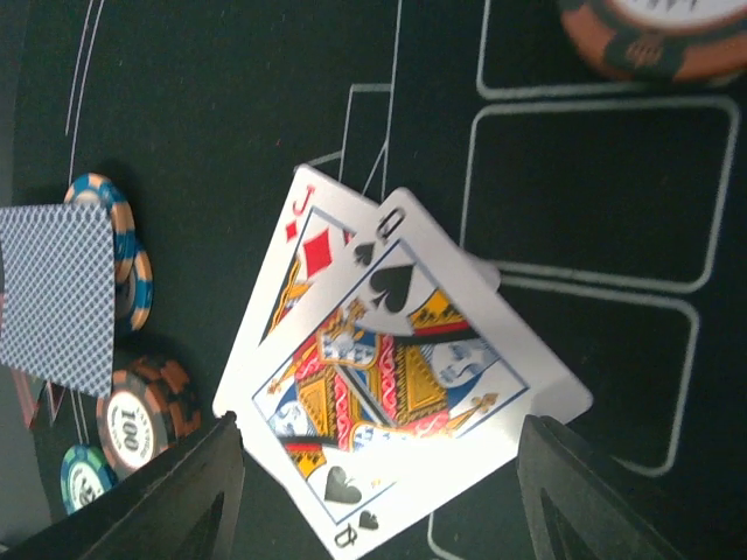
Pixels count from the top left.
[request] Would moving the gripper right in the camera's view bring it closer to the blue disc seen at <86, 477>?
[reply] No
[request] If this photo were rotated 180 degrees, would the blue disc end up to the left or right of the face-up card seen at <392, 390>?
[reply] Right
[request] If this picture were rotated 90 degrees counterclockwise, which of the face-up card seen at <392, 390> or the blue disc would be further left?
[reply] The face-up card
